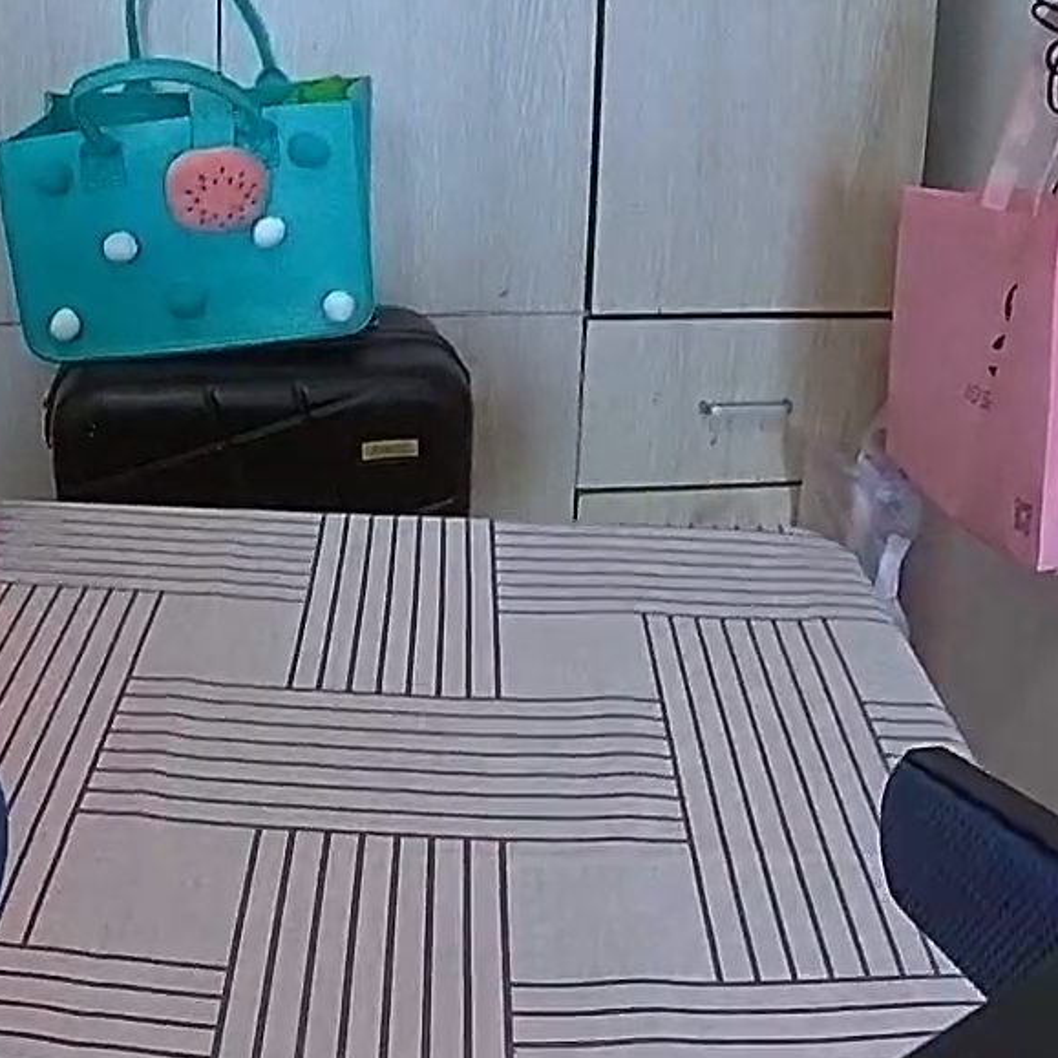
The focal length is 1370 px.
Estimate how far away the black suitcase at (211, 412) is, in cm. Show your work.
True size ≈ 35.4 cm
Edges: (44, 412), (472, 412)
Size in pixels = 472 - 44 = 428 px
Distance = focal length · true size / size in pixels = 1370 · 35.4 / 428 = 113.3 cm
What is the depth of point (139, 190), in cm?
106.2
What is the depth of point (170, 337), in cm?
112.1
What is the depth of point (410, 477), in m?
1.146
